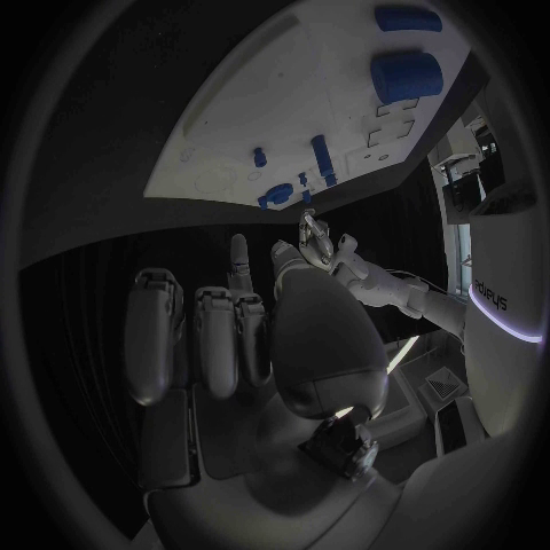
When point x=138, y=224 and point x=245, y=160 are compared by camera distance, the farther is point x=138, y=224.
Point x=264, y=203 lies at roughly 329 millimetres from the camera.
In this photo, of point x=256, y=209 and point x=266, y=132, the more distant one is point x=256, y=209.
